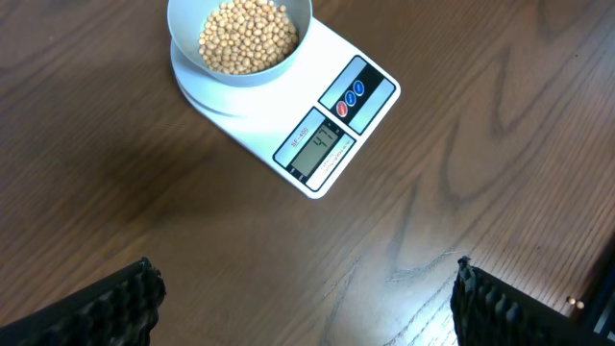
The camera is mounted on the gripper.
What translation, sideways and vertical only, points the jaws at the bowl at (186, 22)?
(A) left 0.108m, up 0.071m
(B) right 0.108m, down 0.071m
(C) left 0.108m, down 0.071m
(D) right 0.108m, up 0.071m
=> A
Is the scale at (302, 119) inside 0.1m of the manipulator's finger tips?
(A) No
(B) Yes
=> A
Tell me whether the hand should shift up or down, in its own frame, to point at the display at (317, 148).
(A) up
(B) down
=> B
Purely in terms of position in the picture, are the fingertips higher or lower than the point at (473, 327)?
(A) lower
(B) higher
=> B
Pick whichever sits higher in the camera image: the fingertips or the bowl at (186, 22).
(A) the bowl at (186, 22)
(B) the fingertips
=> A
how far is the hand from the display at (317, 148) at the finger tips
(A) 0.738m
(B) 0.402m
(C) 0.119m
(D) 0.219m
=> D
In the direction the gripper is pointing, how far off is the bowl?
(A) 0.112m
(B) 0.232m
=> B
